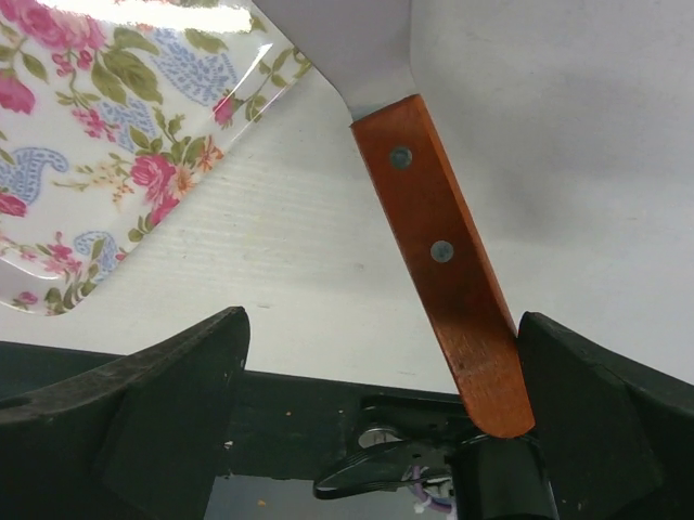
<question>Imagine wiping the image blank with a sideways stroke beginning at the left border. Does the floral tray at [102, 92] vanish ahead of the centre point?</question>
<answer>Yes.</answer>
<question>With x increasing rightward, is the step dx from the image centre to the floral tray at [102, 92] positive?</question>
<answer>No.</answer>
